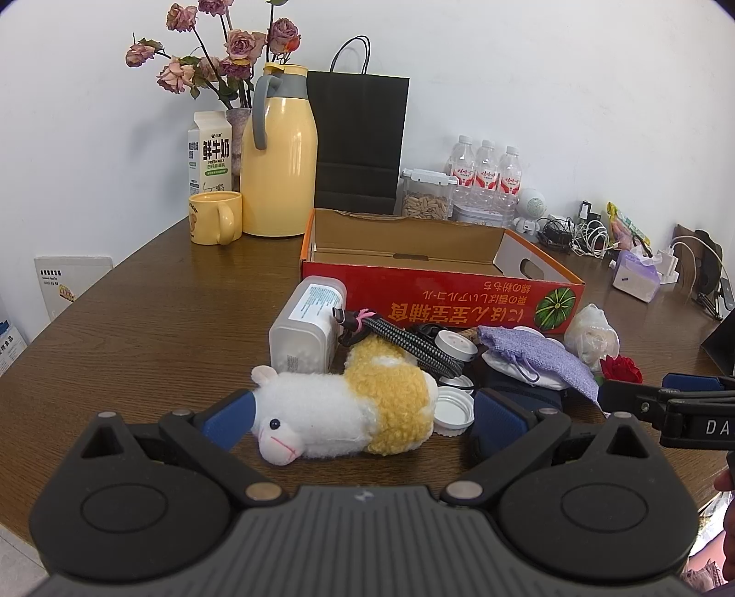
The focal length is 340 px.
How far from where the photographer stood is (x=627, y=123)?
0.701m

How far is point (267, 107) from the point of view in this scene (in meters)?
0.490

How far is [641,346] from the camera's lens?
37.8 cm

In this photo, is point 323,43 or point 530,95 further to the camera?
point 530,95

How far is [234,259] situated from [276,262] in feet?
0.225

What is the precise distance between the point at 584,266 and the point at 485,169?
33.3cm

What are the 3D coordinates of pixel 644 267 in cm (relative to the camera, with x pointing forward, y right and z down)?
(52.8, 57.1, -7.9)

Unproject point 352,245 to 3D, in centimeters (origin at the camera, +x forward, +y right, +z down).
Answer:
(54.0, -2.1, -9.7)

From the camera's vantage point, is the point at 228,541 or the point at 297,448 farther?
the point at 297,448

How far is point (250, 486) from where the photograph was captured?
6.1cm

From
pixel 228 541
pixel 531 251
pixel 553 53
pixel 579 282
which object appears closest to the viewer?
pixel 228 541

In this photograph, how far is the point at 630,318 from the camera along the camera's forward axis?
464mm

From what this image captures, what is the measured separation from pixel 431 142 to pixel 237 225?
0.500 m

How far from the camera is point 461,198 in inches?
30.01

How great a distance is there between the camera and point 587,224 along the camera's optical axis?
79.3 centimetres

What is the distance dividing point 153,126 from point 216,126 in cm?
30.8

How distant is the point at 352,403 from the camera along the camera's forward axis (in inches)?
7.48
